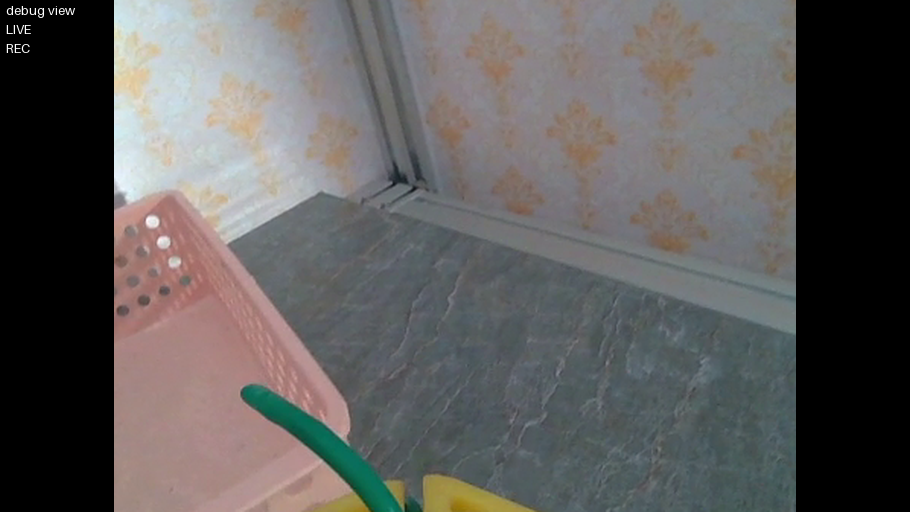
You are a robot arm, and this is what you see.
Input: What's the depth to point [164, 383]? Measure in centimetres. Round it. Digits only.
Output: 34
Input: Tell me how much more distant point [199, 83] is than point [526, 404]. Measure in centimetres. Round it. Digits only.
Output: 18
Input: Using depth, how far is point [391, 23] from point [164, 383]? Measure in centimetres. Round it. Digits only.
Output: 35
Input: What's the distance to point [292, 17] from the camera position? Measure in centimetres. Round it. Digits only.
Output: 50
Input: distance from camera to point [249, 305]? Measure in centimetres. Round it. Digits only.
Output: 26
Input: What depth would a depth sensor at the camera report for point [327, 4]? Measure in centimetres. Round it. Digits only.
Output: 52
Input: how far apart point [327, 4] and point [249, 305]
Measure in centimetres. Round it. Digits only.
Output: 35
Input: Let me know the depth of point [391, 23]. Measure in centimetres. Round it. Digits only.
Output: 52
